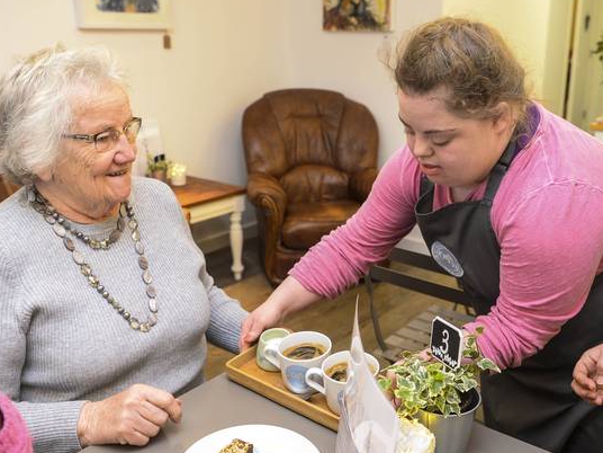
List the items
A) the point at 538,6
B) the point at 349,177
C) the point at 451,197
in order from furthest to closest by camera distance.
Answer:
the point at 538,6
the point at 349,177
the point at 451,197

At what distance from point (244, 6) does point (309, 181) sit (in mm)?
1353

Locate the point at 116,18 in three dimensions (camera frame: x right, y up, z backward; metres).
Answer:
(-1.07, 1.21, -3.60)

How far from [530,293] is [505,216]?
0.14 metres

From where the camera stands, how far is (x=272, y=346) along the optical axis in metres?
1.26

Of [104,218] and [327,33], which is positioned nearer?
[104,218]

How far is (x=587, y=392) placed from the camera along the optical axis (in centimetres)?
114

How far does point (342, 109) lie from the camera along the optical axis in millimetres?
4273

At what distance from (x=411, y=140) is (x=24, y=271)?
0.79 m

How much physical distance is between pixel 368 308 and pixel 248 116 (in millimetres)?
1564

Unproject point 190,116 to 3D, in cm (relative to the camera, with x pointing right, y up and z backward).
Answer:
(-75, 74, -420)

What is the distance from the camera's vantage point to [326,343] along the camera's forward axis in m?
1.26

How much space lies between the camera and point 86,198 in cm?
132

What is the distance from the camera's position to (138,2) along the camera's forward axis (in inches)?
145

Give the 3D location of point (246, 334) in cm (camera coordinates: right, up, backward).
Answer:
(-13, -25, -143)

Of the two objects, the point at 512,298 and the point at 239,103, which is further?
the point at 239,103

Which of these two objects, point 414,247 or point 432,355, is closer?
point 432,355

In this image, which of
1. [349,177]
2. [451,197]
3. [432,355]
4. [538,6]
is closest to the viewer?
[432,355]

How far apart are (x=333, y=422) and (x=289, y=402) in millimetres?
105

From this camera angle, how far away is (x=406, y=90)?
1.09 meters

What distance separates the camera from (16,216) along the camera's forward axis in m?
1.27

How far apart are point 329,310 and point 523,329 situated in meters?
2.43

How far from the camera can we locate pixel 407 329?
9.18 ft
